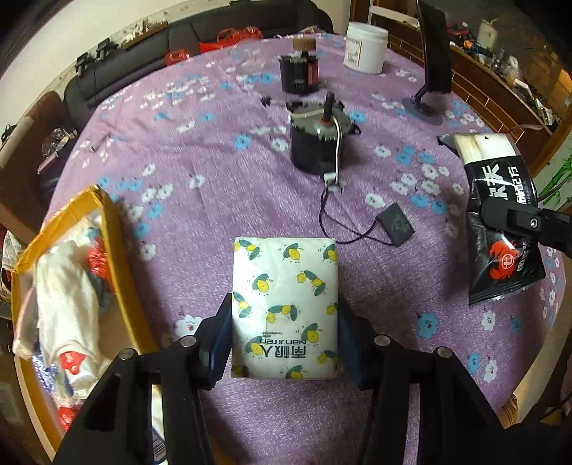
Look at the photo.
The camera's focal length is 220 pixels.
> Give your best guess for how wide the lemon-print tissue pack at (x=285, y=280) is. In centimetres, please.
5.0 cm
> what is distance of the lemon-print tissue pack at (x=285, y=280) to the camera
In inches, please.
4.1 in
